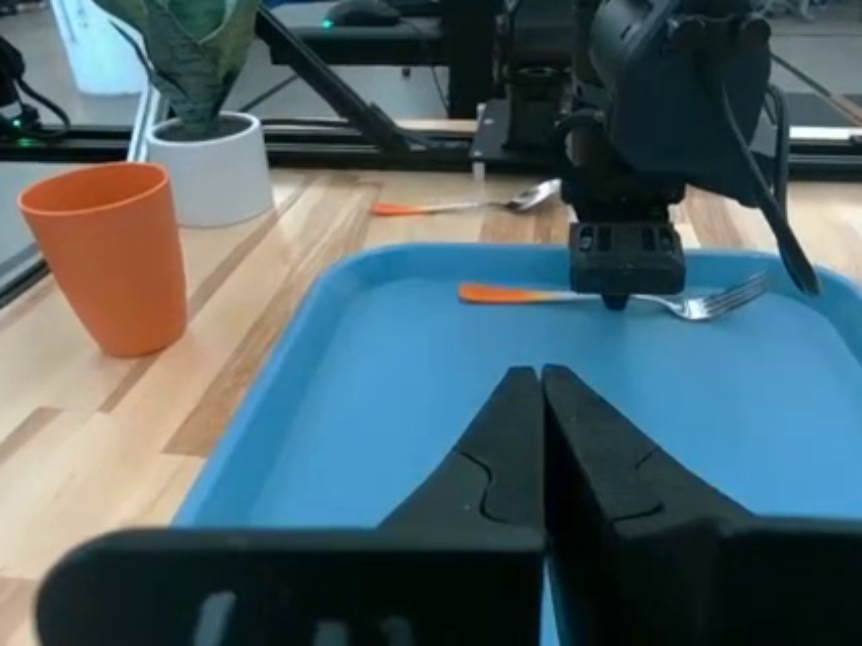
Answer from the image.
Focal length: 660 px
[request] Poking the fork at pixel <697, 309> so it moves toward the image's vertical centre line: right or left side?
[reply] right
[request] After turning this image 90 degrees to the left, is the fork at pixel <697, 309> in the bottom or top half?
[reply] top
